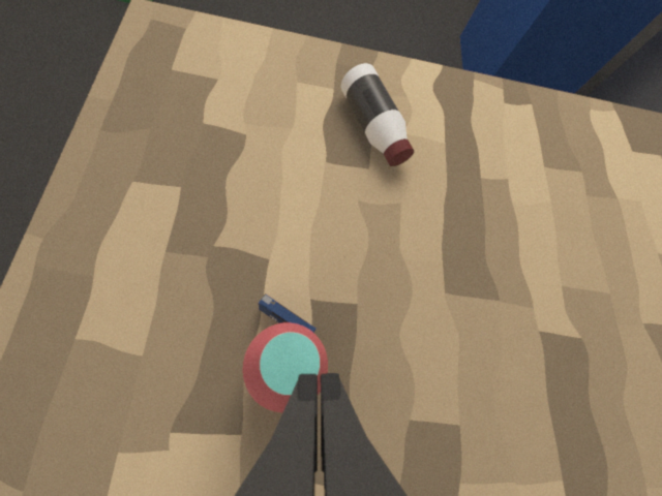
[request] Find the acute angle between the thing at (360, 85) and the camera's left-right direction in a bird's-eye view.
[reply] 66°
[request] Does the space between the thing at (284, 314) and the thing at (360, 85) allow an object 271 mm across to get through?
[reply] no
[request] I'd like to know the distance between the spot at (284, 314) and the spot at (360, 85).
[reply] 259 mm
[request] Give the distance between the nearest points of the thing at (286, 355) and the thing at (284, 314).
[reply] 5 mm
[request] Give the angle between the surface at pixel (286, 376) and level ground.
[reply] 0°
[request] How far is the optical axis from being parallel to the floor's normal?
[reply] 23°
